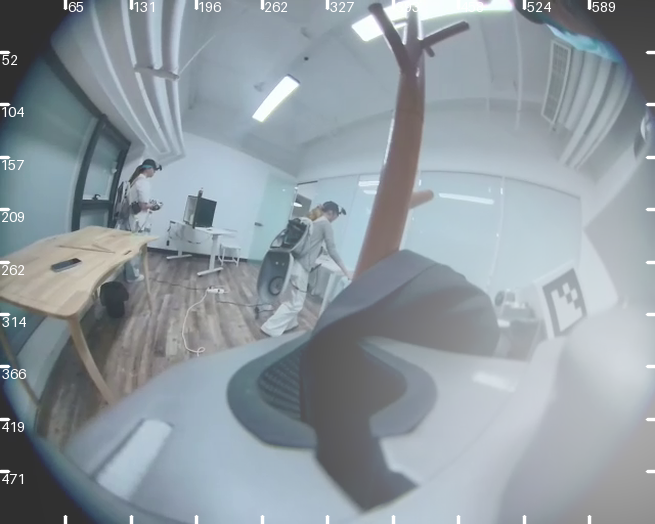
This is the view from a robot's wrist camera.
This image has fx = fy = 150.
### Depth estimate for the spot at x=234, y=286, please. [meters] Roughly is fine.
2.4 m

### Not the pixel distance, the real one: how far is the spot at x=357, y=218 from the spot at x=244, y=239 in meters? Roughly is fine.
2.8 m

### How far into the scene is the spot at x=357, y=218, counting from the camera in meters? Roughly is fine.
2.6 m

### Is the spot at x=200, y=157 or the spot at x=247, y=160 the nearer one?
the spot at x=200, y=157

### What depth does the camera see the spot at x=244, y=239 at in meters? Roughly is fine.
3.6 m

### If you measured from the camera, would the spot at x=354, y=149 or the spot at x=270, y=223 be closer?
the spot at x=354, y=149

